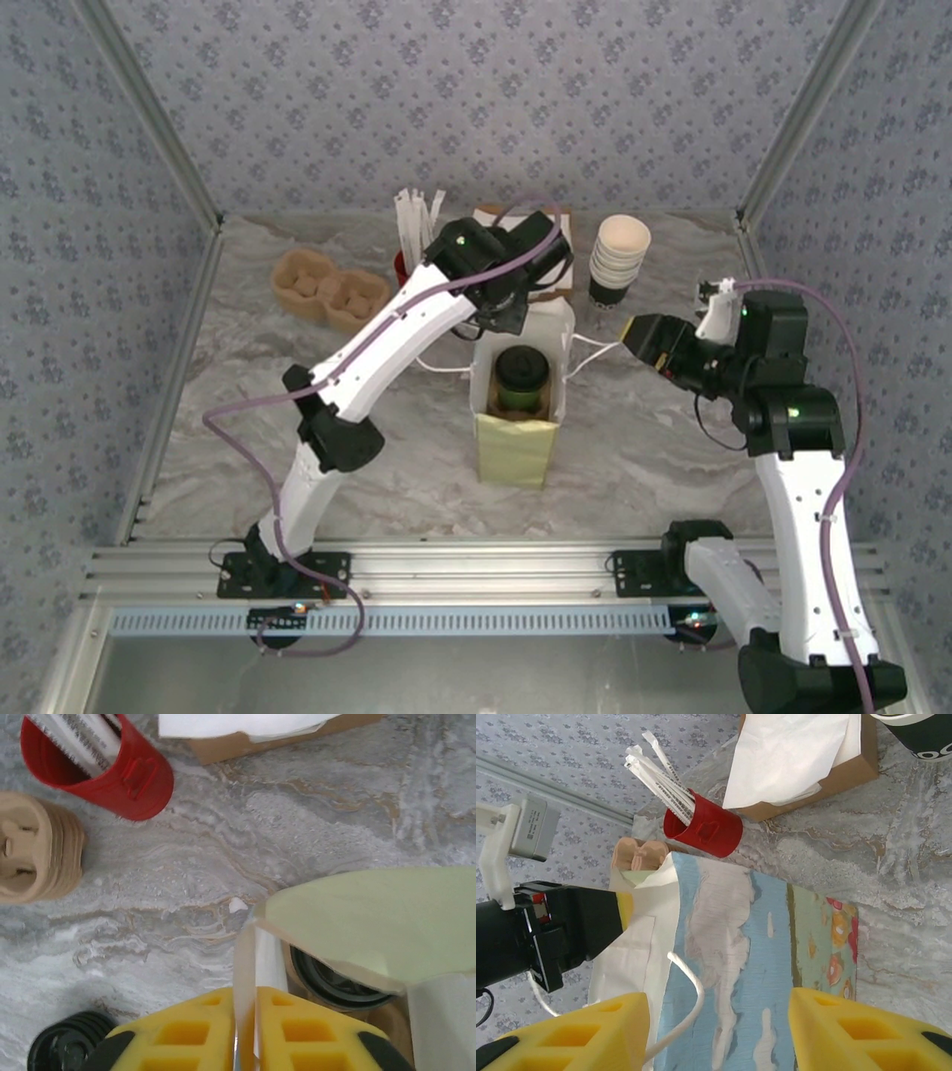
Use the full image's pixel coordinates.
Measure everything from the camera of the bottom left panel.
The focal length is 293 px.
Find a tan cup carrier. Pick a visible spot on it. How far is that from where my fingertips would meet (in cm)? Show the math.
Where the fingertips would meet: at (245, 1002), depth ~ 9.3 cm
Tan cup carrier: at (33, 848), depth ~ 27.4 cm
Ahead = object depth - fingertip depth = 27.4 - 9.3 = 18.1 cm
Right of the fingertips ~ -19.9 cm
Down from the fingertips ~ -7.7 cm
Distance = sqrt(ahead**2 + right**2 + down**2) = sqrt(18.1**2 + (-19.9)**2 + (-7.7)**2) = 28.0 cm
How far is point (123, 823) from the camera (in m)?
0.362
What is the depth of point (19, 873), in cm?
31.3
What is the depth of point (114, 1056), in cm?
5.5
